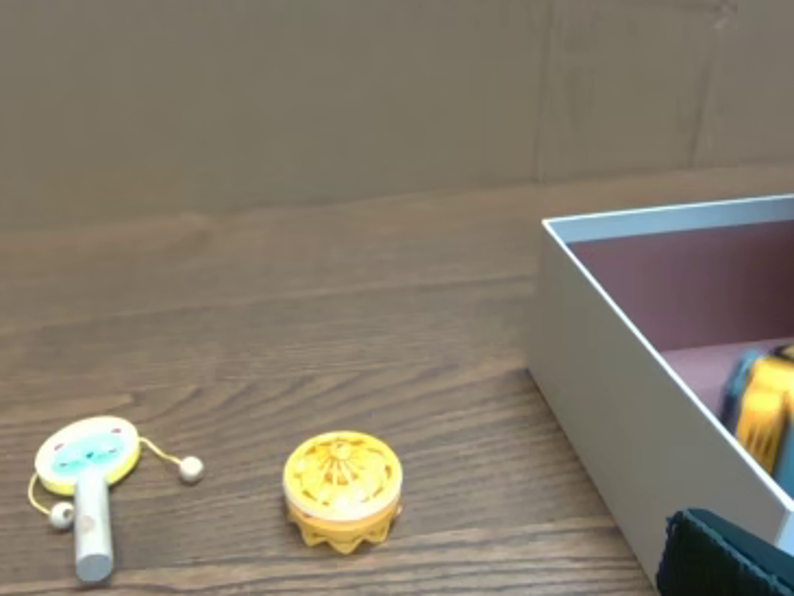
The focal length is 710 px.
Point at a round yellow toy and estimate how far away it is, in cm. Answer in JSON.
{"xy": [342, 477], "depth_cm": 30.5}
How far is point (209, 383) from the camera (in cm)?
40.5
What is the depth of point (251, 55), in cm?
55.7
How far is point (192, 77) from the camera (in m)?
0.562
